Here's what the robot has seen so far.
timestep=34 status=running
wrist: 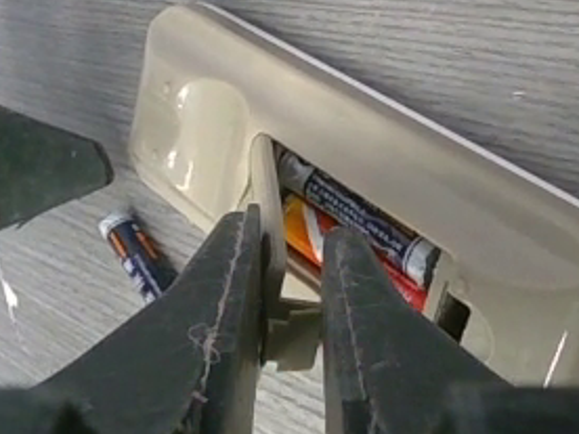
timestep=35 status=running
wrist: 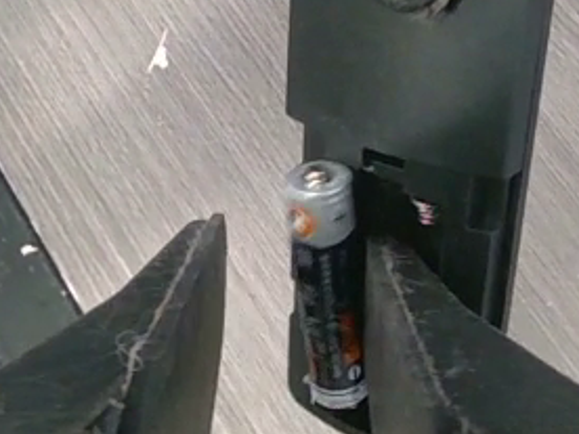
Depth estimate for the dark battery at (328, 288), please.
Somewhere near 141 mm.
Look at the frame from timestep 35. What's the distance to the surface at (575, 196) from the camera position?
That's 411 mm.
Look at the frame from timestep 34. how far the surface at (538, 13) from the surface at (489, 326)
I get 57 mm.
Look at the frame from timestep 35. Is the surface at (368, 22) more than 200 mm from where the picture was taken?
No
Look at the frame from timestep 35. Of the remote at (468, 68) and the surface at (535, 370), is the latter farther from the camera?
No
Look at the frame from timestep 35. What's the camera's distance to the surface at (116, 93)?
I'd say 457 mm.
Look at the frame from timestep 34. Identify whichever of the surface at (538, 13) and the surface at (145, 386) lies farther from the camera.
The farther one is the surface at (538, 13).
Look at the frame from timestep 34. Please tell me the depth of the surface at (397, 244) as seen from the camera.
The camera is 167 mm from the surface at (397, 244).
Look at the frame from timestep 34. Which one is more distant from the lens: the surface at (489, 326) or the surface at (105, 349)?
Farther: the surface at (489, 326)
